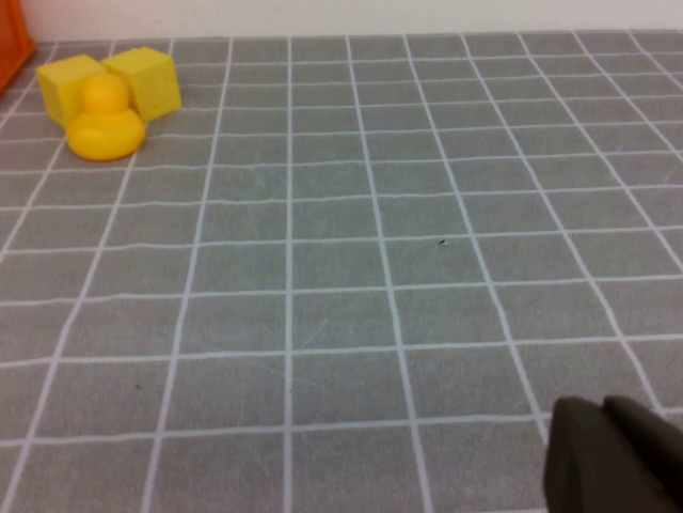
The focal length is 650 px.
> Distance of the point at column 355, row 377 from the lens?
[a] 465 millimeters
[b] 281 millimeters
b
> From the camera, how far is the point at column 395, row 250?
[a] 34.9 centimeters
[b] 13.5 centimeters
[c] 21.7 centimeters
a
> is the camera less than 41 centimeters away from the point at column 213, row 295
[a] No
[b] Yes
b
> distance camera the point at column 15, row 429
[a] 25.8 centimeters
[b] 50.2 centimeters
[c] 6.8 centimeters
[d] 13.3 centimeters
a
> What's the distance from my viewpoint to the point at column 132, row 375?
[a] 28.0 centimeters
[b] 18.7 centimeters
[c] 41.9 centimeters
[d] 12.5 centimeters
a
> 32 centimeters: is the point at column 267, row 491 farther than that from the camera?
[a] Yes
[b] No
b
